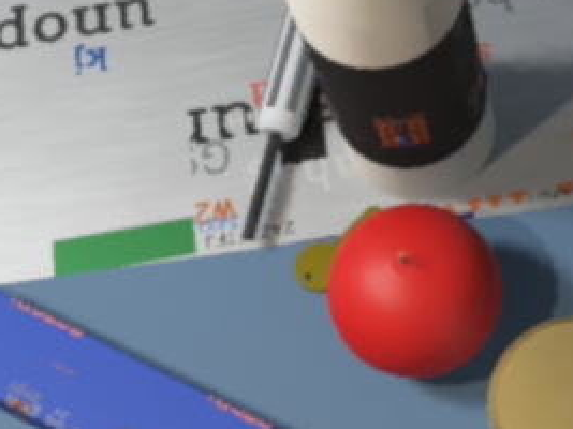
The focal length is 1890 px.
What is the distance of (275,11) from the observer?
3.270 ft

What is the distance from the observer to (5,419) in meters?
0.94

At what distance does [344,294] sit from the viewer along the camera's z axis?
862 mm

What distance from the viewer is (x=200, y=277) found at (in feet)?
3.11

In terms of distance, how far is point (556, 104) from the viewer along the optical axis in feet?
3.11
